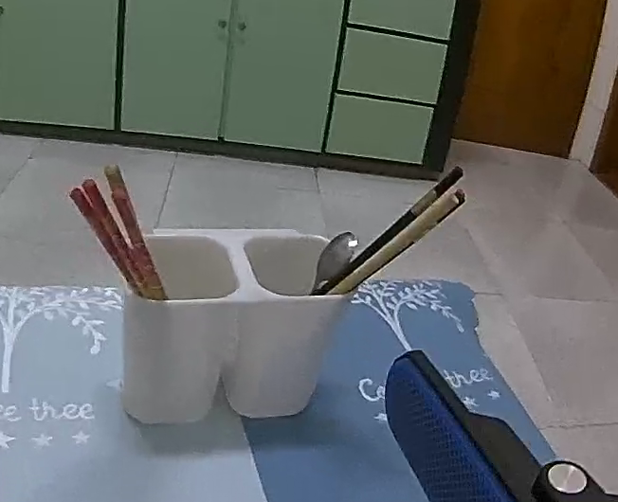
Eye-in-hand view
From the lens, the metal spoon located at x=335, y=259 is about 40 cm away.
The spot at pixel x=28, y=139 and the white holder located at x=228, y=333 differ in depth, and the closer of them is the white holder located at x=228, y=333.
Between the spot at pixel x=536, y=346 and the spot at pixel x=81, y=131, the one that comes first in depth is the spot at pixel x=536, y=346.
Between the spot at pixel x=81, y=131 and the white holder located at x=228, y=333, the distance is 178 cm.
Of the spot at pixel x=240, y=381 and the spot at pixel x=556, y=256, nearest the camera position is the spot at pixel x=240, y=381.
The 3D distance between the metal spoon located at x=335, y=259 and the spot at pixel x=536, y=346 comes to 121 cm.
